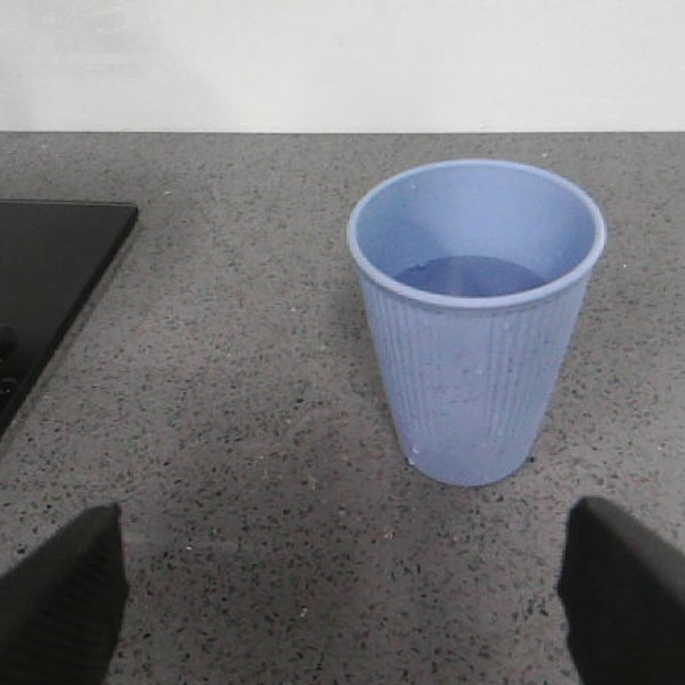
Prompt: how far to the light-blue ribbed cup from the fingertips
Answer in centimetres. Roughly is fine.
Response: Close to 12 cm.

